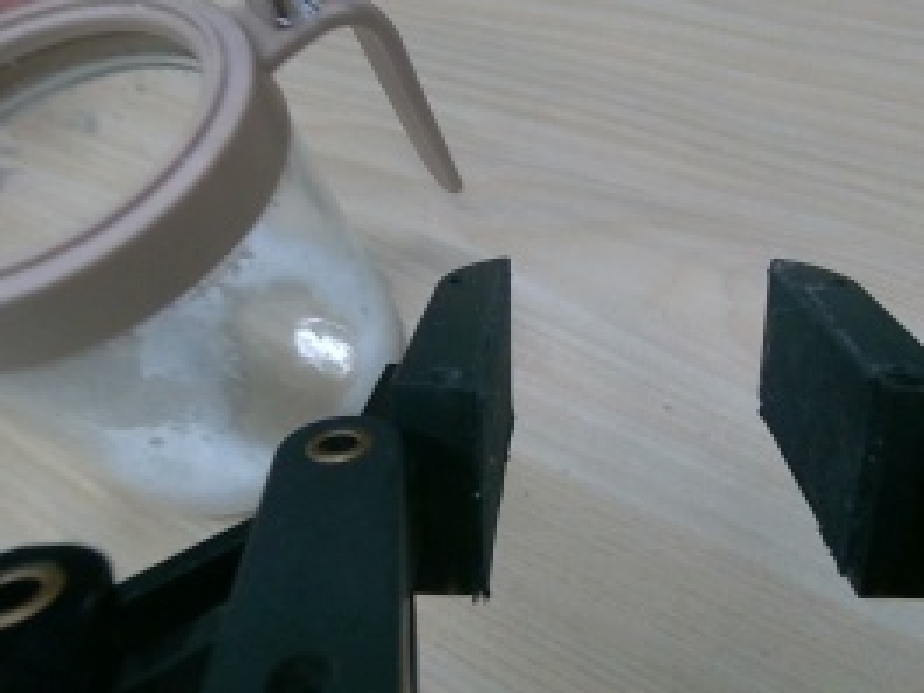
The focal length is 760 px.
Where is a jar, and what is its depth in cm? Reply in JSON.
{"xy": [96, 257], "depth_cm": 11.0}
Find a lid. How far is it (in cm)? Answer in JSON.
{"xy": [61, 148], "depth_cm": 16.2}
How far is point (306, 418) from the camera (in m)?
0.166
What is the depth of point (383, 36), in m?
0.159
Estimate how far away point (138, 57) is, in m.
0.154
